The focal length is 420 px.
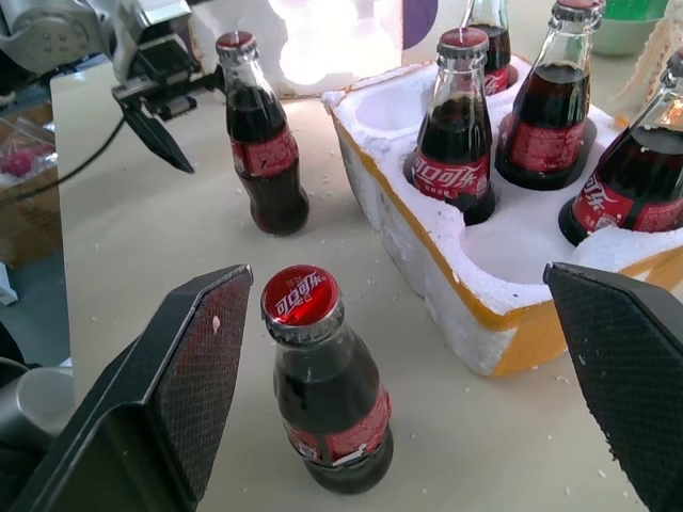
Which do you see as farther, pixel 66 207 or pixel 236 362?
pixel 66 207

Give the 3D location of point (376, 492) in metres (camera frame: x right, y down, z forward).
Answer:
(0.023, 0.142, 0.251)

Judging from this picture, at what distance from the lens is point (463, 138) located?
0.256 metres

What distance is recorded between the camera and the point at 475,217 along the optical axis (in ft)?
0.954

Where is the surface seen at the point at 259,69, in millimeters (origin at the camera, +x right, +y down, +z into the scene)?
(-57, -138, 310)

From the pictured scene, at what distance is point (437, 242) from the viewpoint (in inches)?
9.89

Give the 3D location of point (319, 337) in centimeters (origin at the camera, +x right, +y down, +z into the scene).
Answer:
(-0.6, 2.9, 14.9)

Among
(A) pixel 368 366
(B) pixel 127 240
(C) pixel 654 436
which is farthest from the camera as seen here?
(B) pixel 127 240

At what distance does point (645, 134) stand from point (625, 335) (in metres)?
0.202

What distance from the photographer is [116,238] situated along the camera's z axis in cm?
43.2

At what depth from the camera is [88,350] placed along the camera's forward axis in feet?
1.136

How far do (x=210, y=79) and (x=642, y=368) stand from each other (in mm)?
382

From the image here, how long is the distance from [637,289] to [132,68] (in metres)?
0.366

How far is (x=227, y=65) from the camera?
29.5 cm

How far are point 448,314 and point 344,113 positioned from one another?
184 mm

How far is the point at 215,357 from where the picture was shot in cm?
7.7

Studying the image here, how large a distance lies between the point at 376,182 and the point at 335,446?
191 millimetres

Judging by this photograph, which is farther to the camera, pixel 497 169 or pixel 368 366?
pixel 497 169

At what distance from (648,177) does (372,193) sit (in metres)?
0.179

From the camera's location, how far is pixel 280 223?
38.5 cm

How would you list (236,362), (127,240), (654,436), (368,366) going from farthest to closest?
1. (127,240)
2. (368,366)
3. (236,362)
4. (654,436)

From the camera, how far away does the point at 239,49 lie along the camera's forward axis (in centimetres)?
29.0

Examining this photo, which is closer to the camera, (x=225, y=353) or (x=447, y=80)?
(x=225, y=353)
